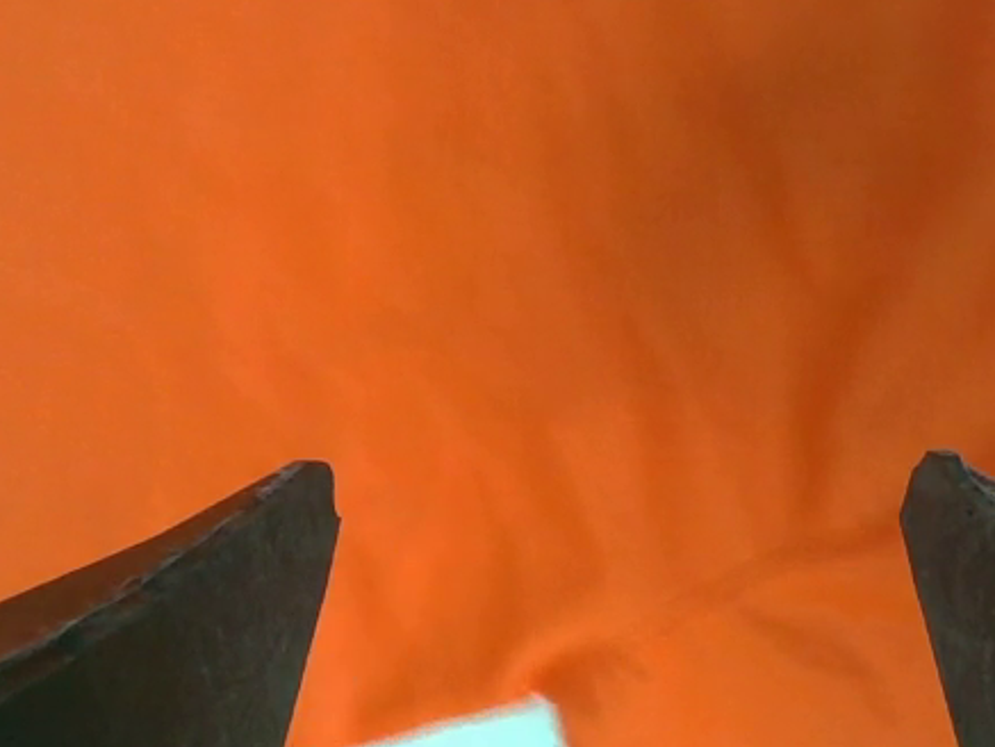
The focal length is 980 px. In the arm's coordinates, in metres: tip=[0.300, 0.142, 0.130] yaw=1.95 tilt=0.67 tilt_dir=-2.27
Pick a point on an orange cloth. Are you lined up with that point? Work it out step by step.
Orange cloth: pixel (461, 144)
Spot straight below the gripper: (776, 295)
Error right in the image ≈ -0.087 m
Error up in the image ≈ 0.036 m
Image right, in the arm's axes = (cos(yaw), sin(yaw)) = (cos(1.95), sin(1.95)) = (-0.370, 0.929)
Image up, in the arm's axes = (-sin(yaw), cos(yaw)) = (-0.929, -0.370)
Move = error right × image right + error up × image up = -0.087 × (-0.370, 0.929) + 0.036 × (-0.929, -0.370) = (-0.001, -0.094) m
New position = tip + move = (0.300, 0.142) + (-0.001, -0.094) = (0.299, 0.048) m
Distance to move = √((-0.001)² + (-0.094)²) = 0.094 m
Lined up (within 0.02 m)? 0.094 ≥ 0.02, so no
